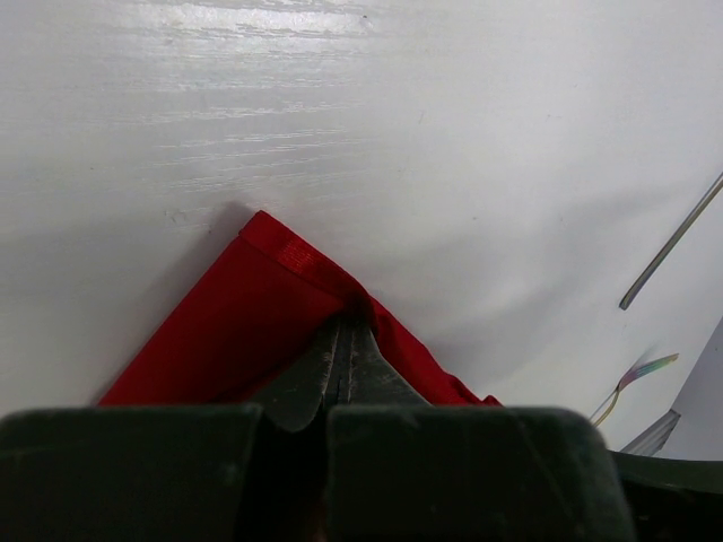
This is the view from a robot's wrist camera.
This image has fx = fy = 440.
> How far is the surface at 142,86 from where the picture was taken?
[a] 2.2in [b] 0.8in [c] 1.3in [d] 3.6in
[d]
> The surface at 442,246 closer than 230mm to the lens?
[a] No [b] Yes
[b]
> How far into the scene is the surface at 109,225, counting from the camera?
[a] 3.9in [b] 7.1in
[a]
